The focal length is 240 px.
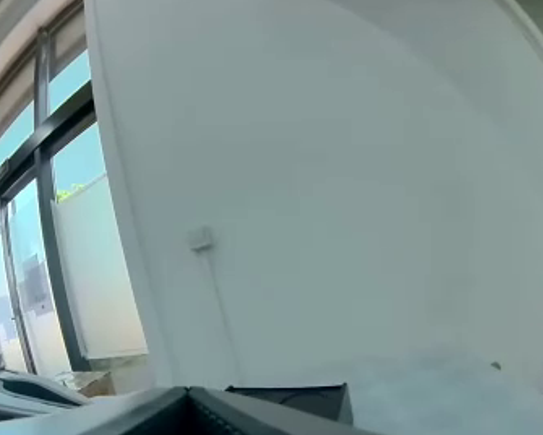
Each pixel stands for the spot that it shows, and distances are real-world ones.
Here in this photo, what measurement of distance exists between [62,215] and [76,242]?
0.289m

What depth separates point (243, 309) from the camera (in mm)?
852

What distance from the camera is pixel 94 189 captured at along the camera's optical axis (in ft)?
4.469

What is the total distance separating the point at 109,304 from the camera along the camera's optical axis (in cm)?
121.7

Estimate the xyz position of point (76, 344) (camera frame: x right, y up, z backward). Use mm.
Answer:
(-1332, -871, -1188)

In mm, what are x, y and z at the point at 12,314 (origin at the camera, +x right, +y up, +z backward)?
(-2318, -795, -1286)

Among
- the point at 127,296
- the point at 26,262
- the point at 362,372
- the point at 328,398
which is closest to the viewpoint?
the point at 328,398

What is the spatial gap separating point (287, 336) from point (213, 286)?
333 mm

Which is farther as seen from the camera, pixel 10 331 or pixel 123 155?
pixel 10 331

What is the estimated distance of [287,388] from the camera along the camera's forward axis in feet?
1.336

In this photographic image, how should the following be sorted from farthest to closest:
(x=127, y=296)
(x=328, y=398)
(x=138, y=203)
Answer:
(x=127, y=296)
(x=138, y=203)
(x=328, y=398)

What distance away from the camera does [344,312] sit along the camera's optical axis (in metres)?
0.816

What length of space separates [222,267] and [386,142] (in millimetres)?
745

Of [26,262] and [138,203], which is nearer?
[138,203]

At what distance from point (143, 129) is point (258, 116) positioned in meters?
0.535

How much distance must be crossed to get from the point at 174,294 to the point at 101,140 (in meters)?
0.880

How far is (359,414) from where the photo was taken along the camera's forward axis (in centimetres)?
37.0

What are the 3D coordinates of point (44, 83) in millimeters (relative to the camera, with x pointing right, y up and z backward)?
(-2063, 1491, -1670)

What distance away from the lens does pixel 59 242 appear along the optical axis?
4.423 ft

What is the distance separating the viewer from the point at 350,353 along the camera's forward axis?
2.581 feet

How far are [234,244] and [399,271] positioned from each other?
58.3cm

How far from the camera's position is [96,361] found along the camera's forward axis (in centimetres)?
117.3

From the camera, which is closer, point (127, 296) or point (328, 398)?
point (328, 398)
